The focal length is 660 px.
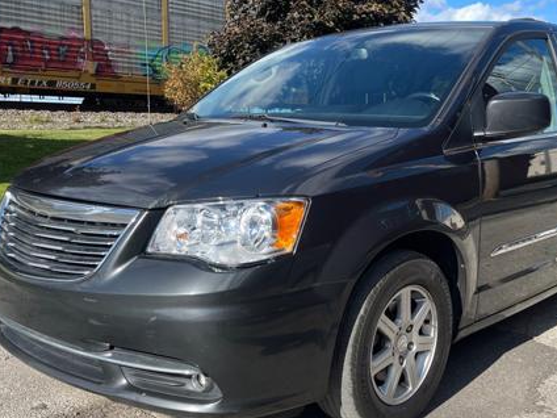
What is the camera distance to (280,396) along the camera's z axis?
2.35 m

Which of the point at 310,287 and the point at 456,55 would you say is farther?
the point at 456,55

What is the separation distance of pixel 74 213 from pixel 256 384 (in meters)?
0.94

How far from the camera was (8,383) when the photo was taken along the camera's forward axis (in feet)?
11.0

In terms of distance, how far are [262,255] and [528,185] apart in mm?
1774

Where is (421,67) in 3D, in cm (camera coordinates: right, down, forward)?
(74, -74, 338)

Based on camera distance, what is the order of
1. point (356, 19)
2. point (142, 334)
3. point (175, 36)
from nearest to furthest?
point (142, 334) < point (356, 19) < point (175, 36)

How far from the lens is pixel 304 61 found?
156 inches

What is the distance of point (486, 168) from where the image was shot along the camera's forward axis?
10.1 ft

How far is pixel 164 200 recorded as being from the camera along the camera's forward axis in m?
2.39

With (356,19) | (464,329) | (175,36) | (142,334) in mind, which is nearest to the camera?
(142,334)

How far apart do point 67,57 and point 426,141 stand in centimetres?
2274

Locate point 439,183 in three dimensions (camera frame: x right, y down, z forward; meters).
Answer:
(0.70, -0.11, 2.83)

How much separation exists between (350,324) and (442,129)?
3.39 feet

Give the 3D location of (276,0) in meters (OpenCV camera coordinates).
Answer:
(-0.03, -3.59, 11.37)

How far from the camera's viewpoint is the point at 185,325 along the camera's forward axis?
2224mm

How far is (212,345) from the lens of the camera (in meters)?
2.22

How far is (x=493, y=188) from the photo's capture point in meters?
3.12

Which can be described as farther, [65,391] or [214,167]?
[65,391]

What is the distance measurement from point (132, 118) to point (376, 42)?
729 inches

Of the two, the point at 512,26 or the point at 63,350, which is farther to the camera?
the point at 512,26

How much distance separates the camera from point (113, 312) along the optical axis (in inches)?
91.2

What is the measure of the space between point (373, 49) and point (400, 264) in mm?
1601
